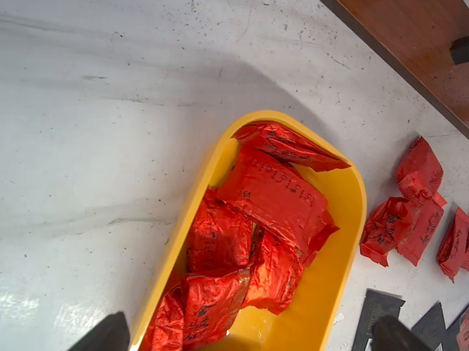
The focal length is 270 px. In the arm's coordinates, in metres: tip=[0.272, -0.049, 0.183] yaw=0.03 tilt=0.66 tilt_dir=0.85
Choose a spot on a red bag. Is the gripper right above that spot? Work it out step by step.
Red bag: at (266, 136)
Going straight down, the gripper lands at: (165, 236)
Error right in the image ~ 0.067 m
Error up in the image ~ 0.080 m
Image right, in the arm's axes = (cos(yaw), sin(yaw)) = (cos(0.03), sin(0.03)) = (1.000, 0.030)
Image up, in the arm's axes = (-sin(yaw), cos(yaw)) = (-0.030, 1.000)
Move = error right * image right + error up * image up = 0.067 * (1.000, 0.030) + 0.080 * (-0.030, 1.000) = (0.065, 0.082) m
New position = tip + move = (0.272, -0.049) + (0.065, 0.082) = (0.337, 0.033) m
Distance to move = sqrt(0.065**2 + 0.082**2) = 0.105 m
Lined up (within 0.02 m)? 0.105 >= 0.02, so no
